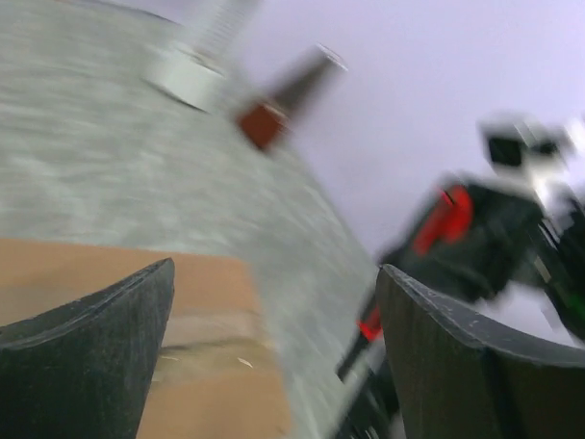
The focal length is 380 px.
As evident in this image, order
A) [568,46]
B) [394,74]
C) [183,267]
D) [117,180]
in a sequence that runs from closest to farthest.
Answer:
[183,267]
[117,180]
[568,46]
[394,74]

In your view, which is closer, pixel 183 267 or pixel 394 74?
pixel 183 267

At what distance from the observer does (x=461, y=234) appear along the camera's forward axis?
0.300 metres

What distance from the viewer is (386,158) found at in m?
0.767

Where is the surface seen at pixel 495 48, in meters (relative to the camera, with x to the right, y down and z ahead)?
(0.339, -0.286, 0.632)

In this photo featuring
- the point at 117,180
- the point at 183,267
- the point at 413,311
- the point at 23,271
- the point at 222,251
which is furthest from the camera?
the point at 222,251

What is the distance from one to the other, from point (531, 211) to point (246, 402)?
27.0 cm

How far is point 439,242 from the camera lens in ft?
0.980

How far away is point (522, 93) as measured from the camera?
0.631m

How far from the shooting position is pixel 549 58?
0.602 meters

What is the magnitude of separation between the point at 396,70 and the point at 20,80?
23.44 inches

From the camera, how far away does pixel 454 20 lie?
0.648 metres

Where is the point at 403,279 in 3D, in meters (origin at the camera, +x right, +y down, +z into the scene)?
(0.036, 0.019, 0.122)

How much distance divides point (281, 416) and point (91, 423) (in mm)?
255

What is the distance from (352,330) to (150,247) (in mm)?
361

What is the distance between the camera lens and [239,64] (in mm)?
834

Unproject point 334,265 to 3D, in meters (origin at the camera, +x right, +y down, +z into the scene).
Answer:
(0.077, 0.084, 0.689)

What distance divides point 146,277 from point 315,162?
2.433ft

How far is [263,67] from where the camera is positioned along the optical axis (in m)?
0.839

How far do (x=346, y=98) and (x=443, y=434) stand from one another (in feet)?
2.465

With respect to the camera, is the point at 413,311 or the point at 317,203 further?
the point at 317,203

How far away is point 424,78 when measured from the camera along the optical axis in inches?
27.31

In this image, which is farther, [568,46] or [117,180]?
[568,46]
